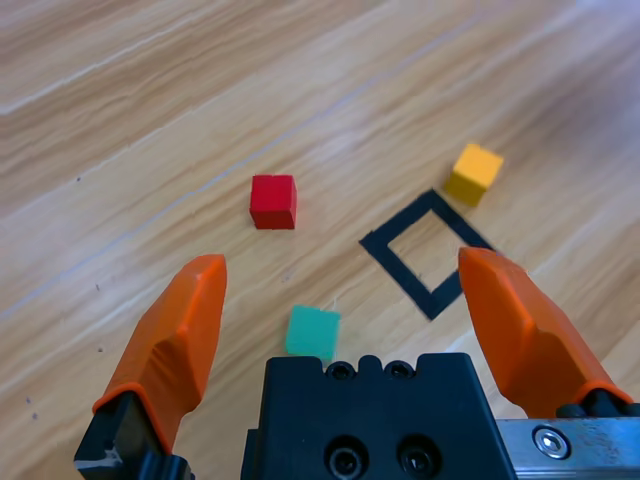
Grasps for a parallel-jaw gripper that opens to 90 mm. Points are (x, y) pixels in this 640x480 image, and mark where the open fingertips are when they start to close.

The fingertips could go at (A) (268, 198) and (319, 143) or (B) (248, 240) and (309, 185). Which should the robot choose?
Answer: B

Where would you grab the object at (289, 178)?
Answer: [[245, 208], [305, 208]]

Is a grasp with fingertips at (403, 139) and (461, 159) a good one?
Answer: No

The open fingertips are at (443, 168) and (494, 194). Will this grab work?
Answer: Yes

